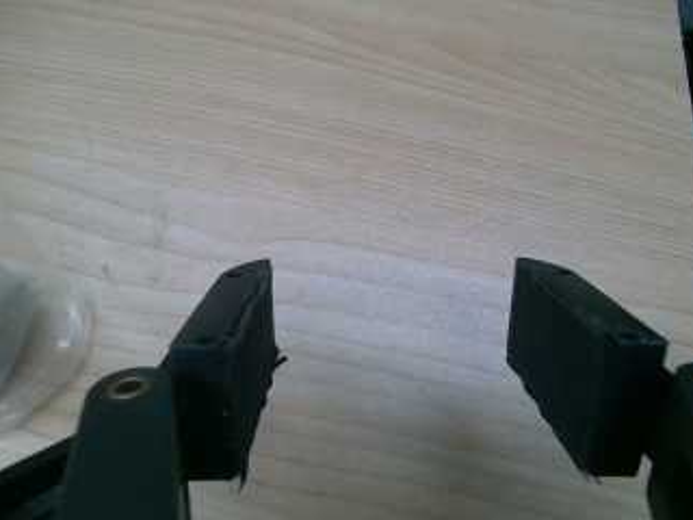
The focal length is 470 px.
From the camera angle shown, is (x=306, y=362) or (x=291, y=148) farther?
(x=291, y=148)

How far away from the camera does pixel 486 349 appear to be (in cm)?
13.2

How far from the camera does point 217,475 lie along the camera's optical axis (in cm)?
7.1

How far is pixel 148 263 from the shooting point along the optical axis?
0.146m

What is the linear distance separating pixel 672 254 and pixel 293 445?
0.425ft

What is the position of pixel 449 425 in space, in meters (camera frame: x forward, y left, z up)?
(0.122, -0.027, -0.043)

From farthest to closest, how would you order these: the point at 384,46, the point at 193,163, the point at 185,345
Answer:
the point at 384,46 → the point at 193,163 → the point at 185,345

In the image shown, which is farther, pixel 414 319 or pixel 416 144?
pixel 416 144

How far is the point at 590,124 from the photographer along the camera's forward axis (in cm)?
17.5

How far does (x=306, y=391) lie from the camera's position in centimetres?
12.7

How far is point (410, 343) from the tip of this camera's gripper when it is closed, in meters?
0.028

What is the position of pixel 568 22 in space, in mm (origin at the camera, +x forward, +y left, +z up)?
(204, -97, 104)

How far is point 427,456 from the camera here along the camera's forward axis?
118 millimetres

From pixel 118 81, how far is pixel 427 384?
0.539ft

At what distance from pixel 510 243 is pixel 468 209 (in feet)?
0.058

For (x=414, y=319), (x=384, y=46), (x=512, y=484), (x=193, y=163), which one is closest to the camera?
(x=512, y=484)

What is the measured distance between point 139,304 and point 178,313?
12 mm

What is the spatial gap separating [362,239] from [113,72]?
126mm

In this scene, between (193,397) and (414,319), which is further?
(414,319)

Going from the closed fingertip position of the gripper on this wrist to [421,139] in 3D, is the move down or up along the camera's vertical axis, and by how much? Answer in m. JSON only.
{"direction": "up", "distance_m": 0.050}

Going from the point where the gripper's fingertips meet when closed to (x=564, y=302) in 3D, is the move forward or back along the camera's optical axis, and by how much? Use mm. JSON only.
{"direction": "back", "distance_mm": 34}

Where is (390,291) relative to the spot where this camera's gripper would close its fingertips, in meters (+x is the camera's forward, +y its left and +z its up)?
(0.029, -0.003, -0.003)

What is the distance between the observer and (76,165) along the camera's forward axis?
165 millimetres

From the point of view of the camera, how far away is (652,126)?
17.4cm

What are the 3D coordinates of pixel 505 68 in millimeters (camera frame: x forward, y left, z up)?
(190, -65, 78)

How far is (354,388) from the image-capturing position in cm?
12.7
